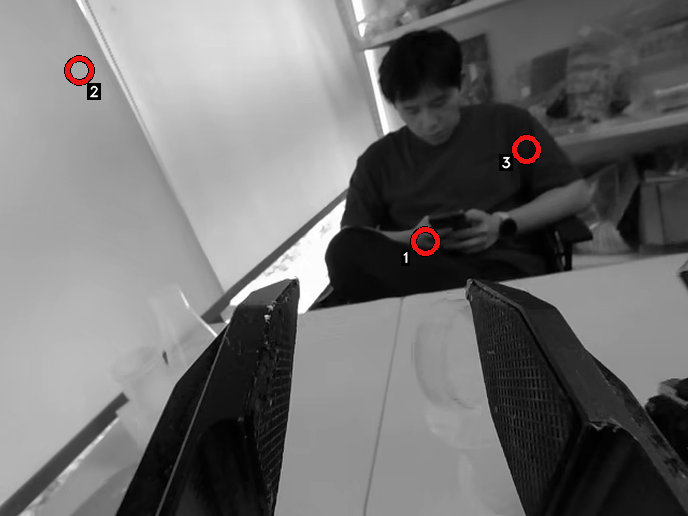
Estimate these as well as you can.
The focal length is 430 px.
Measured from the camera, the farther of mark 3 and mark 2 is mark 3.
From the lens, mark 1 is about 0.97 m away.
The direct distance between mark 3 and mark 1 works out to 0.35 m.
